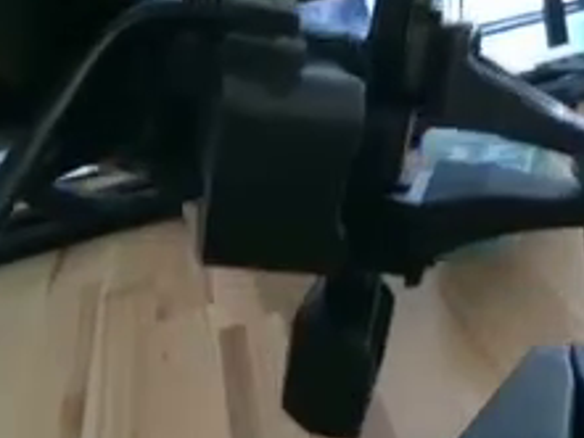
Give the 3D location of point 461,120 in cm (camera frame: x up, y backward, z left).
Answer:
(3.1, -26.2, -5.2)

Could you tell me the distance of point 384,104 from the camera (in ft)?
0.873

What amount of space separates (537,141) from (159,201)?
1.922ft

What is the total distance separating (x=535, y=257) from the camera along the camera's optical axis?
589 mm

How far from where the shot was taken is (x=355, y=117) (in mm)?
239

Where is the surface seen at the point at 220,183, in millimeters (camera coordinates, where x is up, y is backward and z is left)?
(10, -244, 18)

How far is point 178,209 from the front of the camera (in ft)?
2.685

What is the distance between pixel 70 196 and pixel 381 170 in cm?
60.7

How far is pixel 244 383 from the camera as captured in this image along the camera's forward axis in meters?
0.556

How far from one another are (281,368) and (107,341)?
5.93 inches

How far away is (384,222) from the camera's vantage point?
27.0 centimetres

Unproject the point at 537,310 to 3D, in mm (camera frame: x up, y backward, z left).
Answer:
(-59, -533, -157)

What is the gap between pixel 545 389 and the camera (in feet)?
0.278

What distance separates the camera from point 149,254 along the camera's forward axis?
760 mm

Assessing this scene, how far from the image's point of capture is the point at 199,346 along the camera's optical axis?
61.0 centimetres
